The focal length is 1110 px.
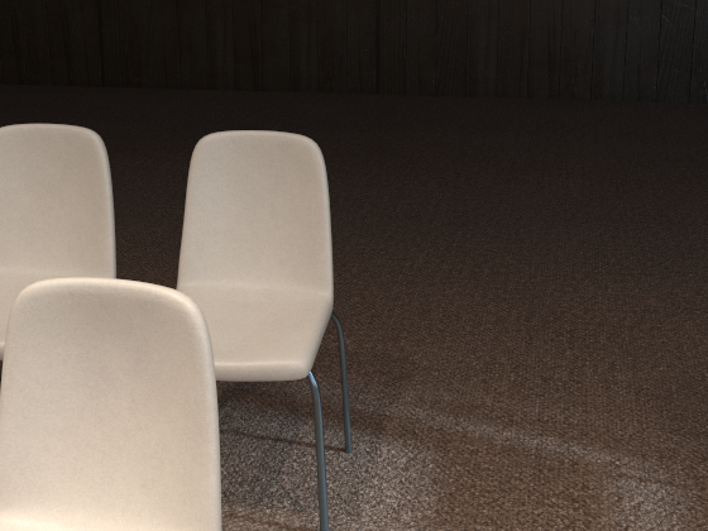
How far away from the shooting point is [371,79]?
8.02 m

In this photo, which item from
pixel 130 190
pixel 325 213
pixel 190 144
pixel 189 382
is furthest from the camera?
pixel 190 144

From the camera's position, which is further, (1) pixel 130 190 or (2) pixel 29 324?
(1) pixel 130 190

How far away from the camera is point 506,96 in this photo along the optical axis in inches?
311

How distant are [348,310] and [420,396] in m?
0.72

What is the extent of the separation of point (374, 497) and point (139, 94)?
570cm

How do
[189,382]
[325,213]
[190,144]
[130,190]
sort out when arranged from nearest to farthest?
[189,382] → [325,213] → [130,190] → [190,144]

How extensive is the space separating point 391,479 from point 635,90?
210 inches

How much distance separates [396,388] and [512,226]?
1753 millimetres

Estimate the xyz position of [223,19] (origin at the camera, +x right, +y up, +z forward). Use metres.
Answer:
(-0.97, 1.82, 8.05)

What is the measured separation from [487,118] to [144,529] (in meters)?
5.65

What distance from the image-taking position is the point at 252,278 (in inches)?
120

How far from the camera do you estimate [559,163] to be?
6171 millimetres

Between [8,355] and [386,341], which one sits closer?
[8,355]

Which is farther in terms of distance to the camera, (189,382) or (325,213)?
(325,213)

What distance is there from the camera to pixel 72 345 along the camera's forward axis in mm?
1943

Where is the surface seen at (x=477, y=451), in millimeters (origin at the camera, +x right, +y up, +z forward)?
(337, -511, 3198)

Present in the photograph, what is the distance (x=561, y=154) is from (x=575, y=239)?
4.97 feet

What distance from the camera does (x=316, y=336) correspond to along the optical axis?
2.76m

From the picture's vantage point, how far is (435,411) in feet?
11.2

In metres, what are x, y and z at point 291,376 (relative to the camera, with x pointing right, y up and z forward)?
(-0.15, -0.25, 2.62)

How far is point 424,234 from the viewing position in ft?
16.4

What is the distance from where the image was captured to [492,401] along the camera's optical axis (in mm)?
3489
